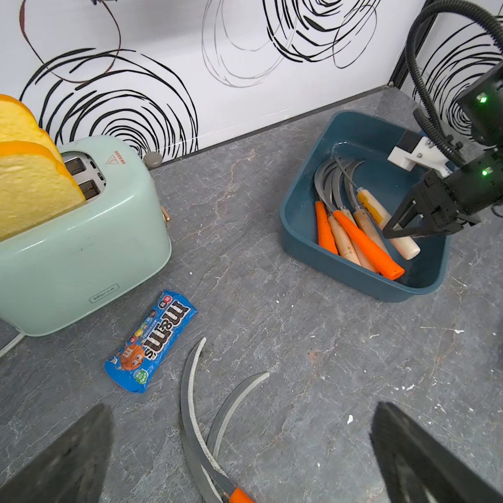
To be in line with the candy pack at (151,340), the fingertips should slide 0.120 meters left.
The remaining forward travel before the fingers are even with the storage box at (343,271) is 0.295 meters.
Along where the gripper points, the separation between its tips and the candy pack at (151,340) is 0.225 meters.
